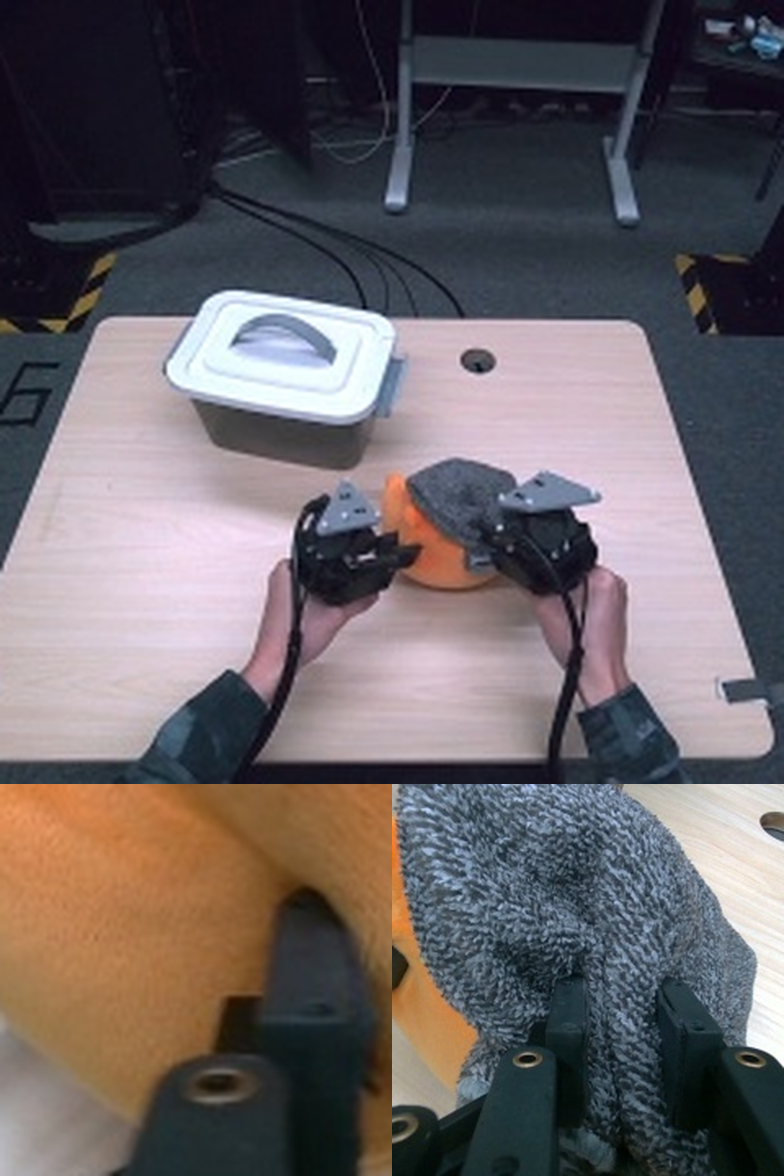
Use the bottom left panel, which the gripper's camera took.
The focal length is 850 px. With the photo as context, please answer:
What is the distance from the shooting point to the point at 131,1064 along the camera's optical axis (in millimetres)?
120

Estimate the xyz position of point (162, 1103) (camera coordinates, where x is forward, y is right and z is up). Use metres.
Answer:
(0.071, -0.002, -0.010)

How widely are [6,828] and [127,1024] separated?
30 millimetres

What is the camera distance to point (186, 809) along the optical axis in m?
0.10

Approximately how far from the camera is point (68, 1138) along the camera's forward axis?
0.18 meters

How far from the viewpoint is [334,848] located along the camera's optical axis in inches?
3.48

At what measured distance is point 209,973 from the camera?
10.9 cm

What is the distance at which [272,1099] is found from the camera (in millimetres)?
70

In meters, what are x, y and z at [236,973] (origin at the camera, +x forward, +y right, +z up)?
(0.108, 0.006, 0.001)

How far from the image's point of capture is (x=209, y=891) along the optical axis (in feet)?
0.34

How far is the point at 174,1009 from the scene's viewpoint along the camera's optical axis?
4.46 inches

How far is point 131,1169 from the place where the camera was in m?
0.06

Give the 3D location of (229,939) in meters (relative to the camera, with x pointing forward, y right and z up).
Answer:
(0.106, 0.004, 0.005)
